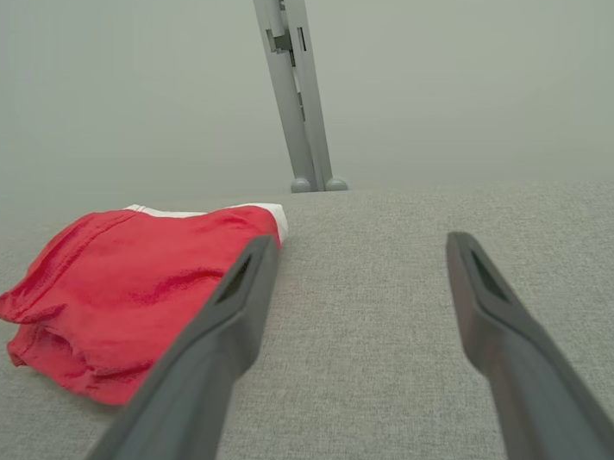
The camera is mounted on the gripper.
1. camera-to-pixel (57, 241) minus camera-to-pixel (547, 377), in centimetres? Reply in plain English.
Around 24.7 centimetres, I think.
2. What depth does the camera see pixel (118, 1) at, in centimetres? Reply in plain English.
The camera is 69.5 centimetres from pixel (118, 1).
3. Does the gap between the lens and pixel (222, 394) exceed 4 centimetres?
yes
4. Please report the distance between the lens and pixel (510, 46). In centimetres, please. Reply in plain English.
Pixel (510, 46) sits about 58.4 centimetres away.
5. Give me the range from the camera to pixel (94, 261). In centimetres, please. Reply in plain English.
30.4 centimetres, roughly.
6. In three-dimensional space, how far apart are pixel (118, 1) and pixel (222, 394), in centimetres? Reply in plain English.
It comes to 78.9 centimetres.
